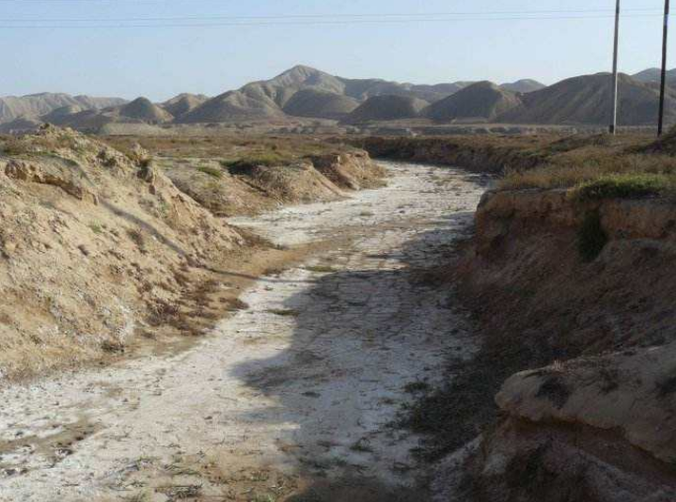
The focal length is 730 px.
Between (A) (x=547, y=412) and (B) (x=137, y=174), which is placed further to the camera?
(B) (x=137, y=174)

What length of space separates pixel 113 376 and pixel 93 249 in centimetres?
378

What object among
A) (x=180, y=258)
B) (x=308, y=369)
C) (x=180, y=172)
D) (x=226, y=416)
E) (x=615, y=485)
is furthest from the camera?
(x=180, y=172)

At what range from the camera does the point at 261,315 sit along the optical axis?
1230cm

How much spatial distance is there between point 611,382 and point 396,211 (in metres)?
21.2

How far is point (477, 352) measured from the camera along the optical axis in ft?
33.5

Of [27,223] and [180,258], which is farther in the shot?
[180,258]

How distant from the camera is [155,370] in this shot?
9484 mm

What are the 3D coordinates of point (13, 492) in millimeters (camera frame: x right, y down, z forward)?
(-2787, 2072, 6312)

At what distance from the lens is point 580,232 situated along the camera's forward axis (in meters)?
11.2

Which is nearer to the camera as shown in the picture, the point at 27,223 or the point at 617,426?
the point at 617,426

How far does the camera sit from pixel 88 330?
1025cm

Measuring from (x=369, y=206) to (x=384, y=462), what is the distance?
21.7 metres

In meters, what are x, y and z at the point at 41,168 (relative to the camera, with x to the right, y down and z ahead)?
(-5.44, -1.51, 13.49)

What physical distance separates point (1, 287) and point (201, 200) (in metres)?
15.5

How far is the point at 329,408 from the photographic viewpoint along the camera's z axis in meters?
8.31

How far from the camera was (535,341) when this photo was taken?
9570mm

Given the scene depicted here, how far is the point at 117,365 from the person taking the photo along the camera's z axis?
9586mm

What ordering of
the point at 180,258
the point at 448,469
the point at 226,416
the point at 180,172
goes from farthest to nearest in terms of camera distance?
the point at 180,172
the point at 180,258
the point at 226,416
the point at 448,469

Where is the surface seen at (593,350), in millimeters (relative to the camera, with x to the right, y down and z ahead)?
(2868, 1113, 8242)

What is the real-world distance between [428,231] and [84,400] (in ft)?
47.9

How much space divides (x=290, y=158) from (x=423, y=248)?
17.3 meters

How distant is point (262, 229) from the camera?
21469mm
